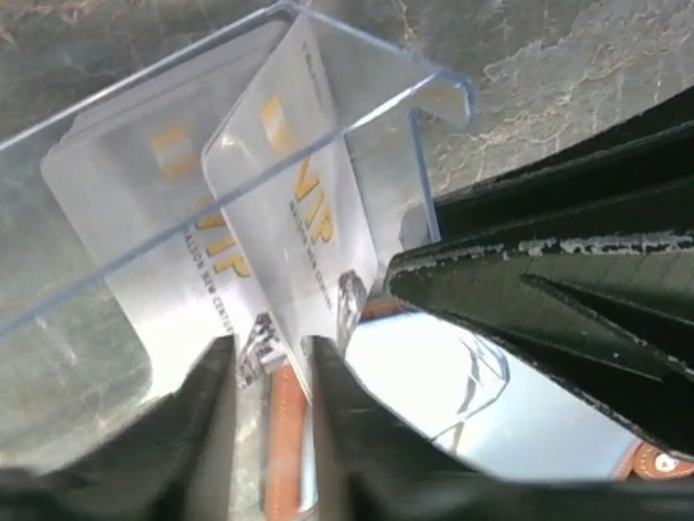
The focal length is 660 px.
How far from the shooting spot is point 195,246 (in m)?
0.176

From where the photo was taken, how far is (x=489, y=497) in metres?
0.040

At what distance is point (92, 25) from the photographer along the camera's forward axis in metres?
0.138

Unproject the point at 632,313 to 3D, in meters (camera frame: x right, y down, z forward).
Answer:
(0.060, 0.011, 0.145)

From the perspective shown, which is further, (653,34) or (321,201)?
(653,34)

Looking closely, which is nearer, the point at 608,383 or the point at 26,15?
the point at 26,15

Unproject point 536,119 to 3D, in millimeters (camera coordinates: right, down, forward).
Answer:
(59, -44, 215)

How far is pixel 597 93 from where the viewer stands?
0.221 metres

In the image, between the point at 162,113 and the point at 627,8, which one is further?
the point at 627,8

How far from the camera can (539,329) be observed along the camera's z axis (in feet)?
0.522

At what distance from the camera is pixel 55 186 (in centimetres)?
15.2

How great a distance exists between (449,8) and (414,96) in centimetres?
2.4

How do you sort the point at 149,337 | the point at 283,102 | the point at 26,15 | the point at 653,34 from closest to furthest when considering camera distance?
the point at 26,15
the point at 283,102
the point at 149,337
the point at 653,34

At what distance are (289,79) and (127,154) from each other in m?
0.043

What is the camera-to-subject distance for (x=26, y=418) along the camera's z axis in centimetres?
18.4

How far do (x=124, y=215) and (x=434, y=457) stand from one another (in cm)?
11.1

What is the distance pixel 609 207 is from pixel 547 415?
0.655ft

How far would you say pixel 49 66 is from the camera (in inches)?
5.42

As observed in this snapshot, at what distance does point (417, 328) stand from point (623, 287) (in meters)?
0.096

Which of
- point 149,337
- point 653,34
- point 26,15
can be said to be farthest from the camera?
point 653,34

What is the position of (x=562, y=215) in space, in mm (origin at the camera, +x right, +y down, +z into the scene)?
(44, -9, 140)

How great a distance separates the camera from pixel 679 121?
140mm
